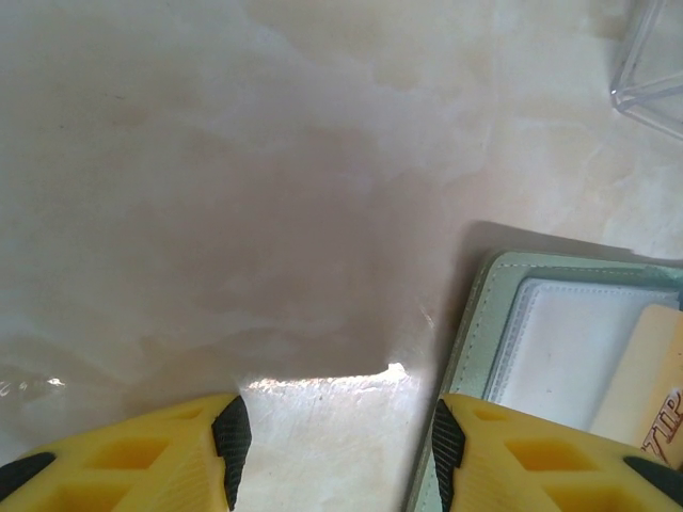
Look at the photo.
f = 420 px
Q: Does the surface at (260, 225) sit beyond the 20 cm mark from the camera?
A. Yes
B. No
A: B
Q: Work out how far the surface at (43, 22) is from the camera's viewpoint.
A. 13.6 cm
B. 6.3 cm
A: B
Q: Depth difference? the surface at (489, 269) vs. the surface at (77, 388).
A: 2.3 cm
Q: Of the surface at (533, 396) and the surface at (20, 239), which lies nearer to the camera?
A. the surface at (20, 239)
B. the surface at (533, 396)
A: A
Q: What is the depth value of the surface at (170, 292)?
A. 8.1 cm
B. 12.6 cm
A: A
